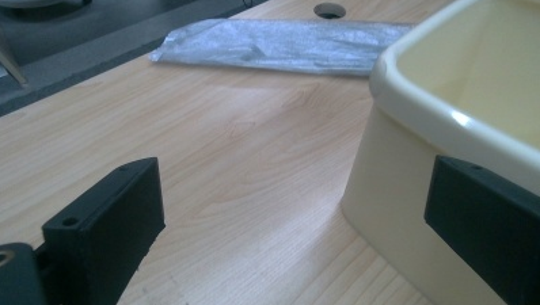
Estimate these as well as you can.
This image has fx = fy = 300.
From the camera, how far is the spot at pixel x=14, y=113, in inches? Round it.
Around 13 inches.
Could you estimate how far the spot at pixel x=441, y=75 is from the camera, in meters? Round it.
About 0.23 meters.
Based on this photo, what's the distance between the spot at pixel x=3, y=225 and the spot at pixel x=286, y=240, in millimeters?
I get 239 millimeters.
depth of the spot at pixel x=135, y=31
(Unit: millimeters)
1429 millimeters.
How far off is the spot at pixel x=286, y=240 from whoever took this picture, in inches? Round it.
Roughly 9 inches.
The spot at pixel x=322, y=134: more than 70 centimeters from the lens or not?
No
